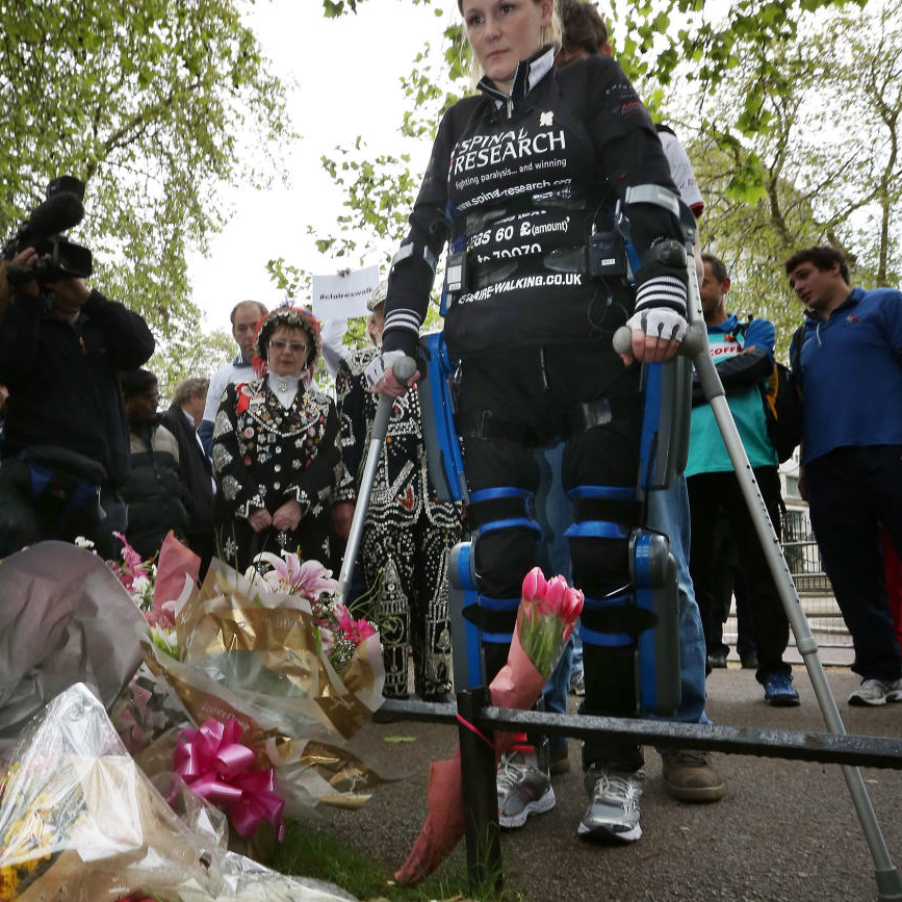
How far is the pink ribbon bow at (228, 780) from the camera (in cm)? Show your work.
Edge pixels: (198, 727), (280, 840)
Physical size ~ 28.8 cm
Apparent size = sqrt((280 - 198)**2 + (840 - 727)**2) = 140 px
Focal length ~ 1000 px
Distance = focal length * physical size / apparent size = 1000 * 28.8 / 140 = 205.7 cm
